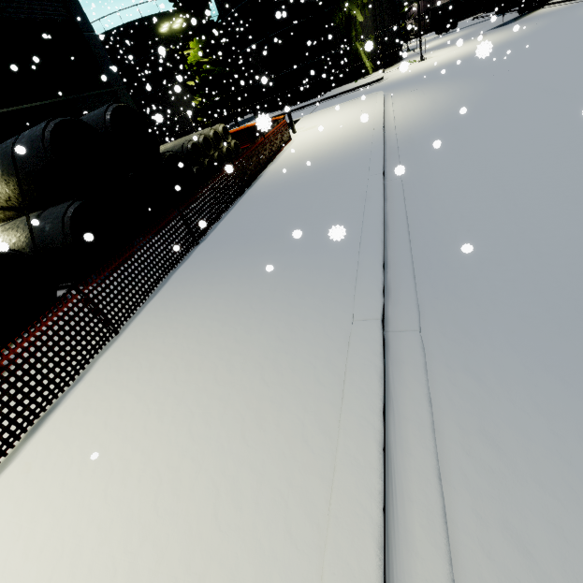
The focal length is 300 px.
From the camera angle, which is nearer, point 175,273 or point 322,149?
point 175,273

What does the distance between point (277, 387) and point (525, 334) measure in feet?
8.57

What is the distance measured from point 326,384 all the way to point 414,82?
21.9 metres

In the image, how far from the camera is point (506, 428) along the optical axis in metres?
2.50

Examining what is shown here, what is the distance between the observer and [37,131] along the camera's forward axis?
7061 millimetres

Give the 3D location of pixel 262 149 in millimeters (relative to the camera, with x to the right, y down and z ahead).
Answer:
(-1115, -5449, 11397)

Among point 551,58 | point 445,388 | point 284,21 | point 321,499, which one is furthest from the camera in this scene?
point 284,21

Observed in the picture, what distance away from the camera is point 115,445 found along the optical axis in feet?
10.8

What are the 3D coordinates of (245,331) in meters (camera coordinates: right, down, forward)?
(-0.63, 0.55, 4.12)

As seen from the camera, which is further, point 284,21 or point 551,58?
point 284,21

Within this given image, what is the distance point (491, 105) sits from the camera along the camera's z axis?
9.69m

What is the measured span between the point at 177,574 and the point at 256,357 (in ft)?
6.48

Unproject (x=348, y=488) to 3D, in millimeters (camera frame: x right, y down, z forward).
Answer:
(422, 1457, 2242)

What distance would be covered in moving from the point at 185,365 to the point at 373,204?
4510 mm

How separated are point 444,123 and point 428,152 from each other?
2689 mm

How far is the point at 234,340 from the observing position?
160 inches

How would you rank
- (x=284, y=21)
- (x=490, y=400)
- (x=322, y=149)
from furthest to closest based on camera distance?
(x=284, y=21), (x=322, y=149), (x=490, y=400)

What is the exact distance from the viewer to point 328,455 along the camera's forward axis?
251cm

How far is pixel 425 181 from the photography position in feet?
22.2

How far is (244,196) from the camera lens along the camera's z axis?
31.2 ft

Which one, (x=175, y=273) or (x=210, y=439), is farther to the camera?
(x=175, y=273)

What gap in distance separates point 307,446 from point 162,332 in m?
3.14

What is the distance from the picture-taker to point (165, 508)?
259cm
